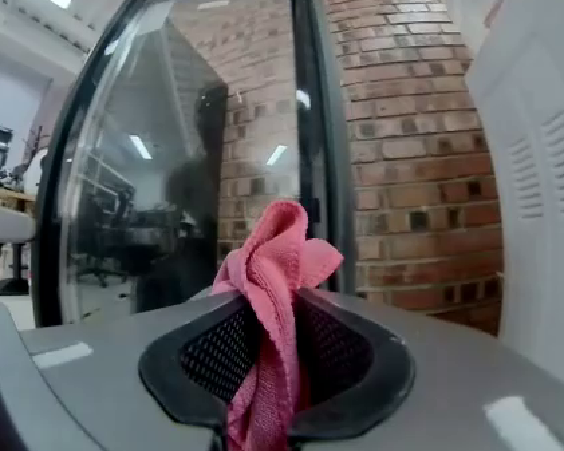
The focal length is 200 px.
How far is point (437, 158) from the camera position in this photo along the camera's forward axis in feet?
1.340

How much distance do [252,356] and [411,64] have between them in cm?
72.6

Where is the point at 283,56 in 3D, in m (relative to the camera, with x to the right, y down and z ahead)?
(0.002, -0.209, 0.199)

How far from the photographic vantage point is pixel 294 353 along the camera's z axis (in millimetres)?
104

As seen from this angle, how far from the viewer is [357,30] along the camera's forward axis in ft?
1.499

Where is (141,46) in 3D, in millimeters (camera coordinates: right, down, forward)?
(-239, -288, 213)

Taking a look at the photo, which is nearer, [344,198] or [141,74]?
[344,198]

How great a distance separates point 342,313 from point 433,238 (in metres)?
0.470

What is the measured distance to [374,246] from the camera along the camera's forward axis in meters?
0.462

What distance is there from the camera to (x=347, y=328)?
0.074 m

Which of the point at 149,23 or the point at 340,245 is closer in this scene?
the point at 340,245

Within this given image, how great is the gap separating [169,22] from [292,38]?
0.788 ft

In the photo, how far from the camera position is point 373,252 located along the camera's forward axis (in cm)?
46.3

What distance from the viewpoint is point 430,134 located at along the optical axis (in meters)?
0.411

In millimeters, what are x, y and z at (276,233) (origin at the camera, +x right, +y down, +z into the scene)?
(-3, 5, 115)

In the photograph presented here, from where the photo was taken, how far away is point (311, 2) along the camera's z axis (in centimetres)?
17.3

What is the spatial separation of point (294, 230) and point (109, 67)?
15.13 inches

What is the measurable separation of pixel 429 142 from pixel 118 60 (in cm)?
68.1

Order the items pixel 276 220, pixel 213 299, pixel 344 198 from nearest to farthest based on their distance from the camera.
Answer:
pixel 213 299
pixel 276 220
pixel 344 198

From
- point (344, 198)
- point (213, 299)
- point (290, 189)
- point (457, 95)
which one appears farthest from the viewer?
point (457, 95)

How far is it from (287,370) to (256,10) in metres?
0.426

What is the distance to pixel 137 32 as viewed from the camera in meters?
0.213

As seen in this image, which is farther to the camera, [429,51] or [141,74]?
[429,51]
